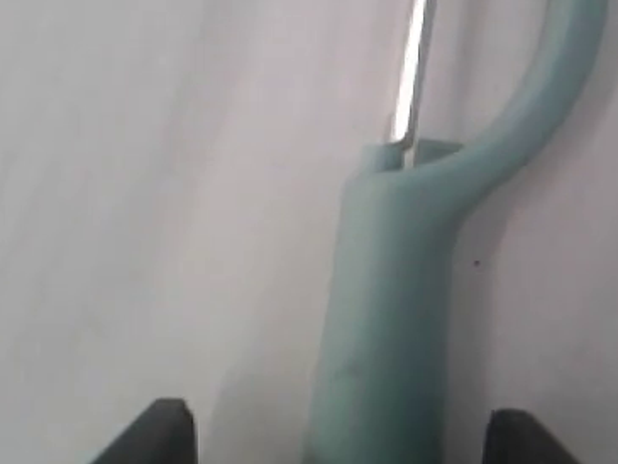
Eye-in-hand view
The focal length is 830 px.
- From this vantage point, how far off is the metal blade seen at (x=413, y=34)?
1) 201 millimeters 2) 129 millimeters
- 2
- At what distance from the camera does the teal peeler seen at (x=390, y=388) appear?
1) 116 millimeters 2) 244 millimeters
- 1
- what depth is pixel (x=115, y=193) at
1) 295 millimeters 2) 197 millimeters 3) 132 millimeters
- 3
